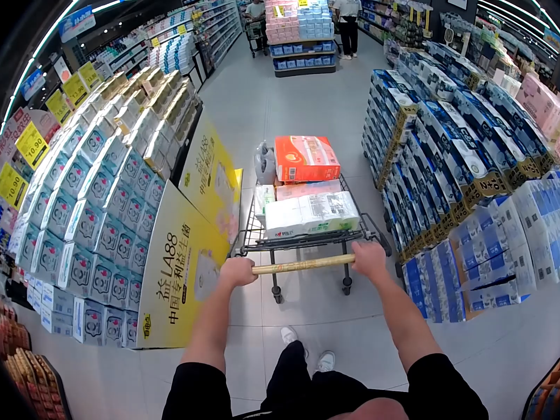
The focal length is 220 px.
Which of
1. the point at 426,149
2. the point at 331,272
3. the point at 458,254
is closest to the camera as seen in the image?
the point at 458,254

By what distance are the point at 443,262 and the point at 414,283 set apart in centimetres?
39.2

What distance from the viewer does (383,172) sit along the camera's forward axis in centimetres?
145.9

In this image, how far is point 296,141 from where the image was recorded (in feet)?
3.518

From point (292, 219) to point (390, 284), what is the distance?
452 millimetres

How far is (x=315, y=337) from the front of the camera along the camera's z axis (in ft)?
4.360

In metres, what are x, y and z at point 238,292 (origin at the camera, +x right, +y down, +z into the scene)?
(-0.315, 0.611, 1.492)

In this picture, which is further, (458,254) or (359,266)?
(458,254)

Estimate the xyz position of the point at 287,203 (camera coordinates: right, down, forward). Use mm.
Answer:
(32, -26, 869)

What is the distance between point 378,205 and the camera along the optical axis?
5.708ft

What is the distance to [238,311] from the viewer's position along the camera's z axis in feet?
4.751

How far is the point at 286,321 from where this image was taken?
140.5 cm

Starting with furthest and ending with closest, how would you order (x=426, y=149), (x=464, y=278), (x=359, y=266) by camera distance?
(x=426, y=149), (x=464, y=278), (x=359, y=266)

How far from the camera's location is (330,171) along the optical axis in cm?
96.2

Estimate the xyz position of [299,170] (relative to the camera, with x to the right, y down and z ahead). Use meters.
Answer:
(0.086, -0.177, 0.954)

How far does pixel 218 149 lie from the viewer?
1742 millimetres

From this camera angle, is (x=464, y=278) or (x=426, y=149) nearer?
(x=464, y=278)

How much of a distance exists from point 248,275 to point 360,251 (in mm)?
317

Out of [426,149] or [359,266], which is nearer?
[359,266]

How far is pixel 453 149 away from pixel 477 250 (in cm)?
41.9

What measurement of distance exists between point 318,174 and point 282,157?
185 millimetres

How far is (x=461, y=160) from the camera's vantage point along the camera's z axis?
60.4 cm

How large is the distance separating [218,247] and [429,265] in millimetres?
1447
